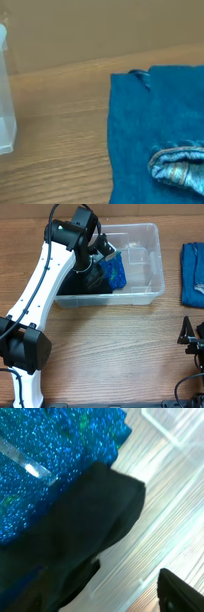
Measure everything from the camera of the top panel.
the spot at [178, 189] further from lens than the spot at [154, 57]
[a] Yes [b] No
[b] No
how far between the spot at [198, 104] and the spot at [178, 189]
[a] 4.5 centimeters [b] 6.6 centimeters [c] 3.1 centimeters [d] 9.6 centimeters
[d] 9.6 centimeters
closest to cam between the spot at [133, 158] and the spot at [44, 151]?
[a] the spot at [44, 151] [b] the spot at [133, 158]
[b] the spot at [133, 158]
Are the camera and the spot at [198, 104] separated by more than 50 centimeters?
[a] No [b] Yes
[a] No
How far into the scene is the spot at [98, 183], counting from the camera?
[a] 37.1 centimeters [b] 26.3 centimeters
[a] 37.1 centimeters
